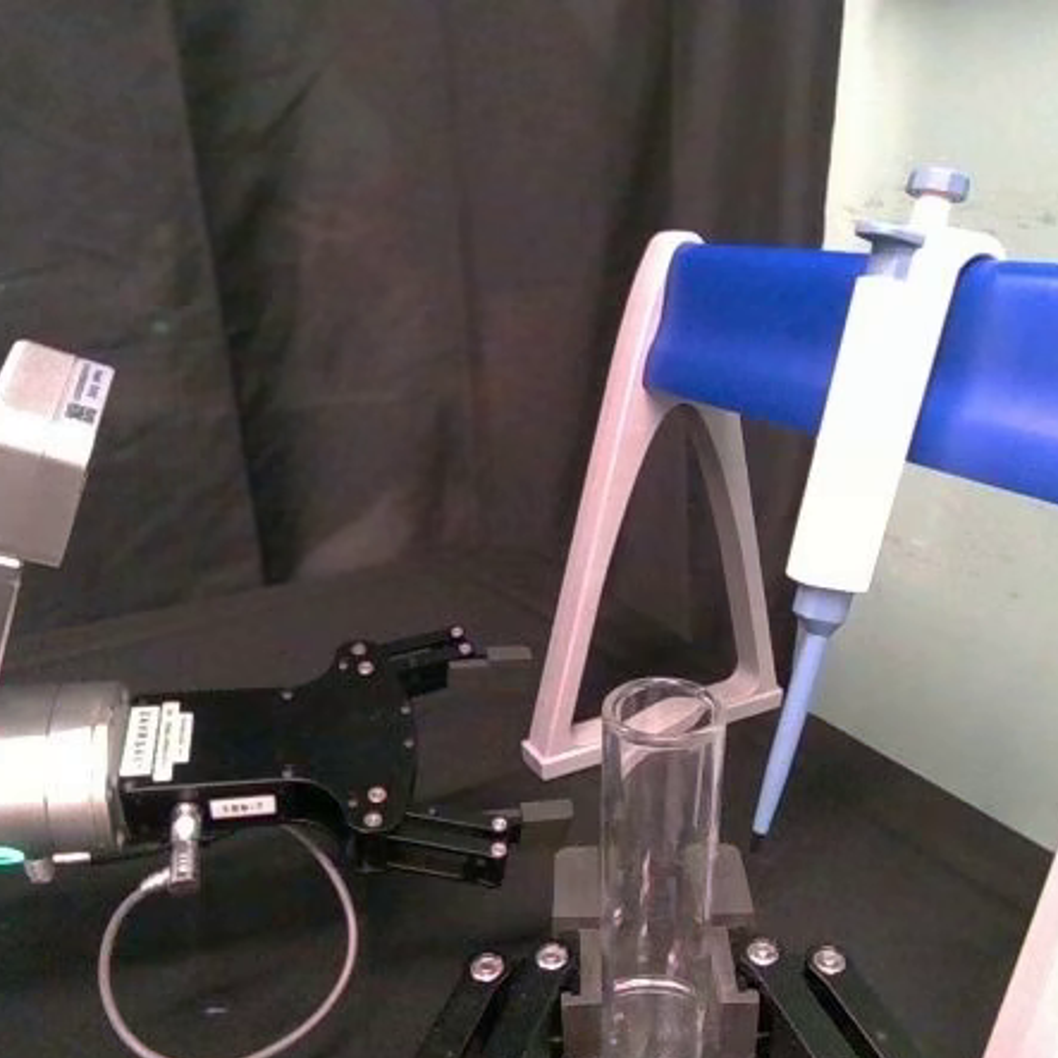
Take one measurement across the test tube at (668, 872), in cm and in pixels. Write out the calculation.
Real size ~ 1.6 cm
Edge pixels: (602, 872), (712, 873)
Apparent size = sqrt((712 - 602)**2 + (873 - 872)**2) = 110 px
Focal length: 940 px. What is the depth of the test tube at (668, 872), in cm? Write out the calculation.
Distance from the camera = focal length * real size / apparent size = 940 * 1.6 / 110 = 13.7 cm
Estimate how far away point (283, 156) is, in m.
0.65
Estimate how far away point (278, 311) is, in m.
0.69
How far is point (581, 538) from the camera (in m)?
0.49
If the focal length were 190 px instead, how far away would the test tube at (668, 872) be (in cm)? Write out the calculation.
Distance from the camera = focal length * real size / apparent size = 190 * 1.6 / 110 = 2.8 cm
